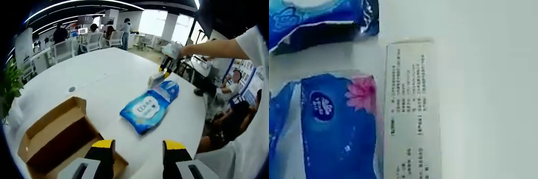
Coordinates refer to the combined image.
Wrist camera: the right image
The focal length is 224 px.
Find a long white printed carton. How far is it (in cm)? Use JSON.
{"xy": [413, 147], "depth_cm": 10.3}
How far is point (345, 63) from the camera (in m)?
0.20
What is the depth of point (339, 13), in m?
0.17
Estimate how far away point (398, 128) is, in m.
0.11
